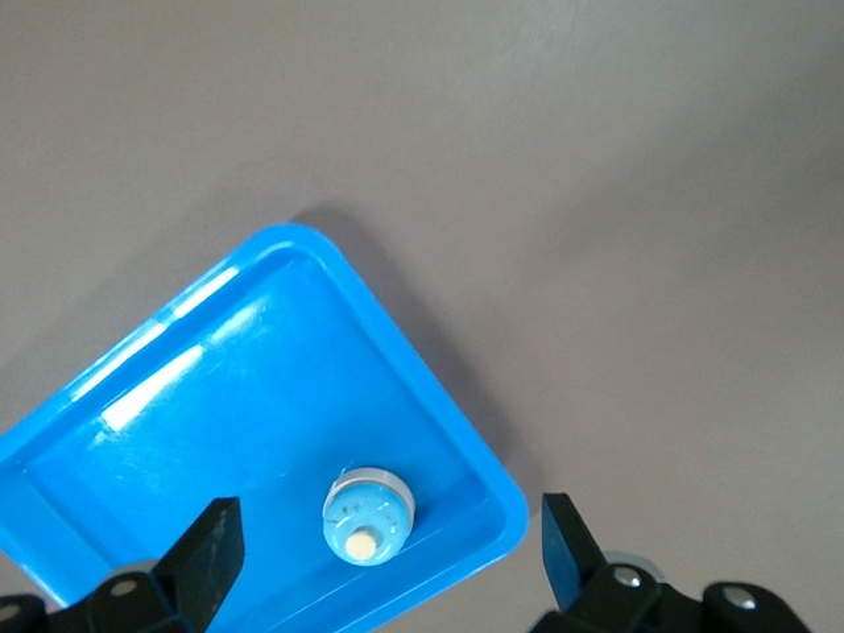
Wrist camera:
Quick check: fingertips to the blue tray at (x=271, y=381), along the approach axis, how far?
18.4 centimeters.

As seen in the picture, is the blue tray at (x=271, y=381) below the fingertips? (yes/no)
No.

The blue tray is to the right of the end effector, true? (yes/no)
No.

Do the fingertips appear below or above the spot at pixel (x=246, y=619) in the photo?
Above.

